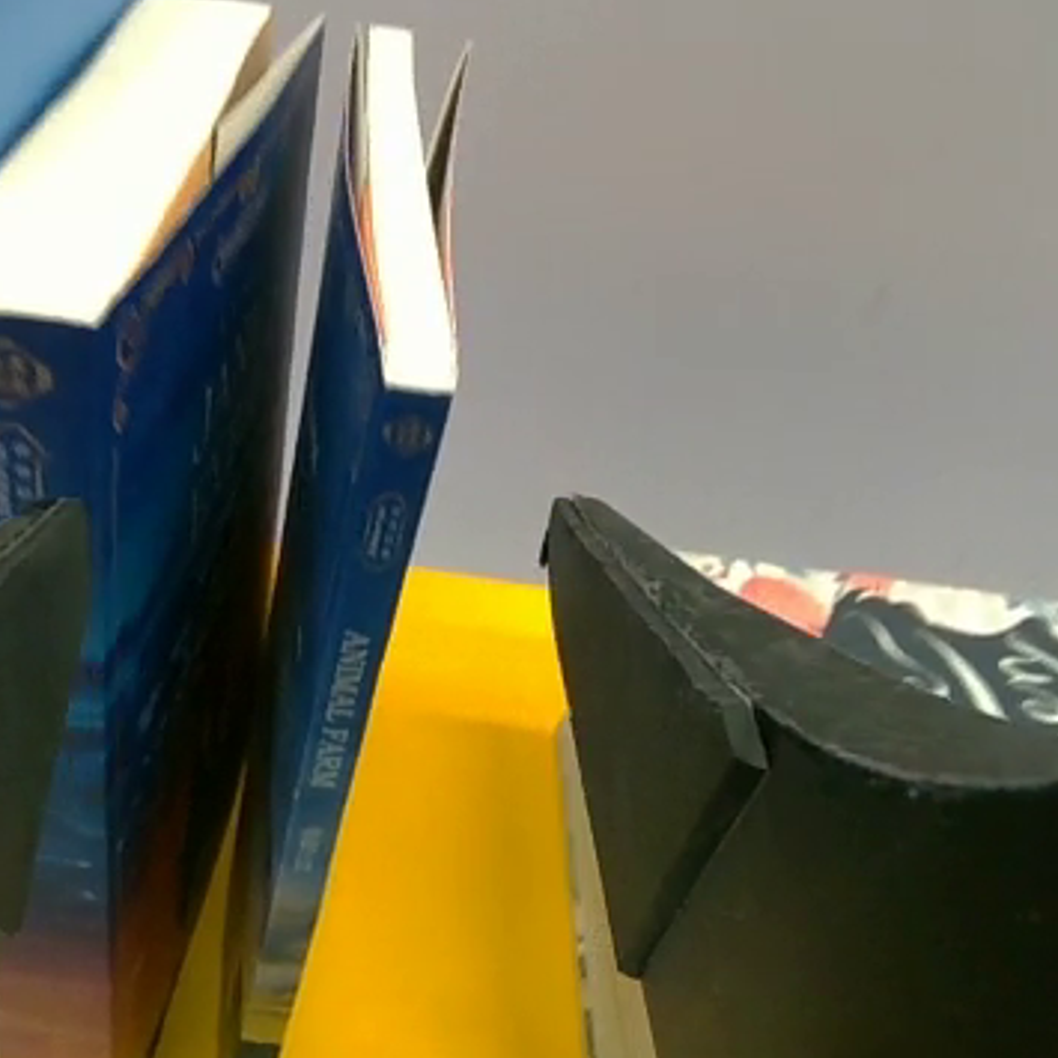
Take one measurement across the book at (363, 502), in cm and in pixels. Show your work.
Real size ≈ 17.1 cm
Endpoints: (288, 1021), (420, 112)
Size in pixels = √((420 − 288)² + (1021 − 112)²) = 919 px
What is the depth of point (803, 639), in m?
0.096
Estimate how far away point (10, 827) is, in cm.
11.8
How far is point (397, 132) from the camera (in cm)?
20.6
